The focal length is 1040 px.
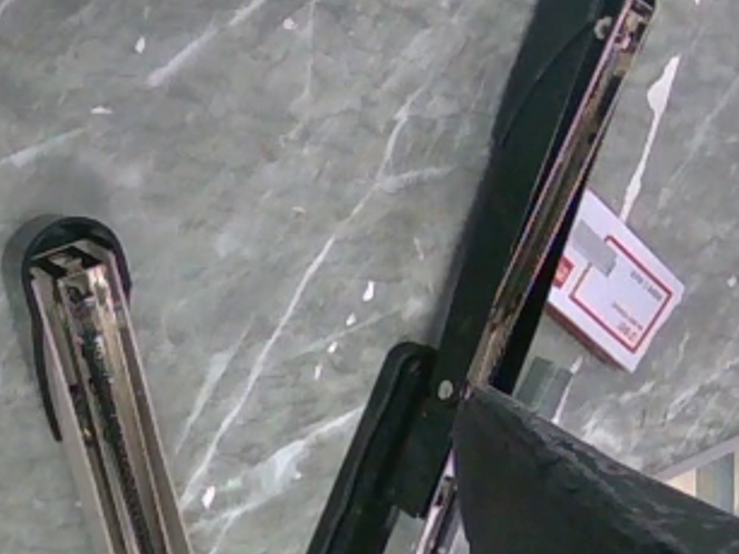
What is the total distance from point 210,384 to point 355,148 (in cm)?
8.5

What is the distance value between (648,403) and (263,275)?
0.186 m

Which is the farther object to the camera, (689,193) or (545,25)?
(689,193)

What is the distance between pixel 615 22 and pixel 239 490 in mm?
185

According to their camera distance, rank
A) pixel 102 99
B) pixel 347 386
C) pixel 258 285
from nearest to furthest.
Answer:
pixel 102 99 → pixel 258 285 → pixel 347 386

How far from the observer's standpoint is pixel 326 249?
32.7cm

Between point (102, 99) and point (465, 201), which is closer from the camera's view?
point (102, 99)

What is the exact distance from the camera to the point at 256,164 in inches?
12.04

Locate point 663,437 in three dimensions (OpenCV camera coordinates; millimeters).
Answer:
(114, 64, 440)

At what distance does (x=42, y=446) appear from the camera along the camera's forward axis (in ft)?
0.945

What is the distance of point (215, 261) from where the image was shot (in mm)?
306

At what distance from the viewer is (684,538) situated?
0.095 m

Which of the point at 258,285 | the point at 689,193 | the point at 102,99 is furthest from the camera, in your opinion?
the point at 689,193

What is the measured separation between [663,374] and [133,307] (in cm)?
22.9

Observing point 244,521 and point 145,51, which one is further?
point 244,521

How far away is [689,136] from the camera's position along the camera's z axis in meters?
0.406

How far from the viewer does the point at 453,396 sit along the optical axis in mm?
335

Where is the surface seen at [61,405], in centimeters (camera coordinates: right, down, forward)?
(-8.3, 3.5, 26.9)

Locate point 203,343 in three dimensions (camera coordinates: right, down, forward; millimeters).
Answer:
(-51, 20, 310)

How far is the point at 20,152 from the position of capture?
0.869ft

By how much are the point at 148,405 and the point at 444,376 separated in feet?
0.342

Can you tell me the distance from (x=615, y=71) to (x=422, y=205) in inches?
2.79

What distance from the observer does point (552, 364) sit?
0.395 meters
